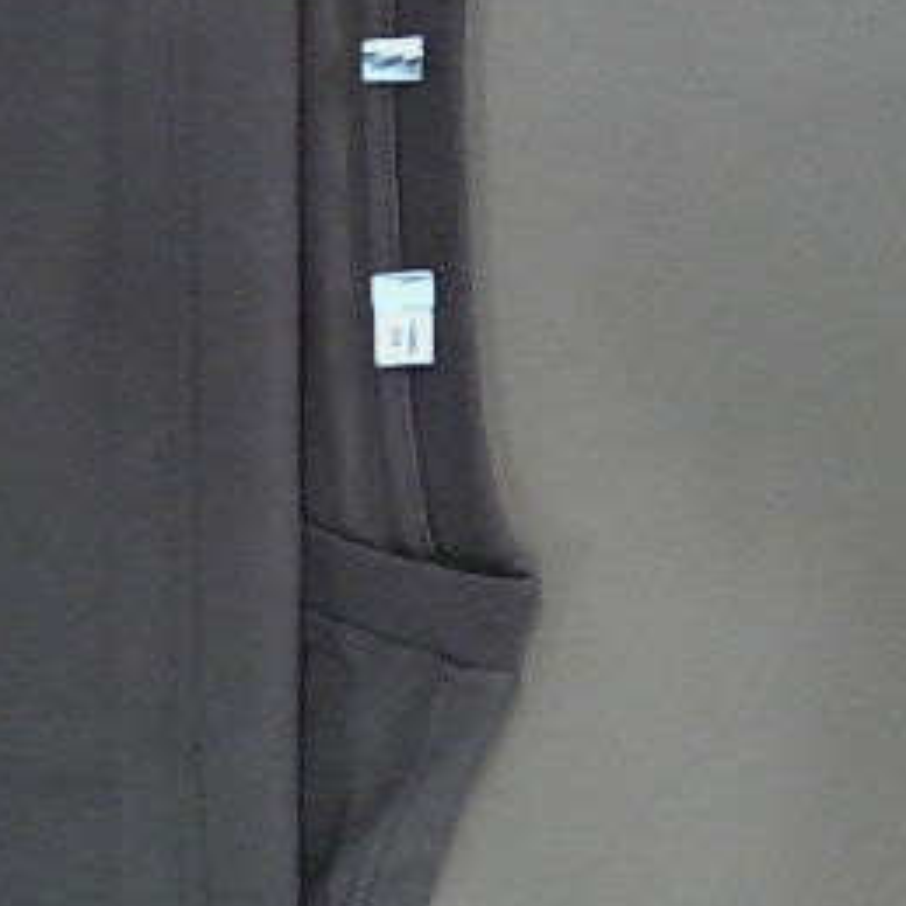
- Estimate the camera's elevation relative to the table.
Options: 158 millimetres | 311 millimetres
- 311 millimetres
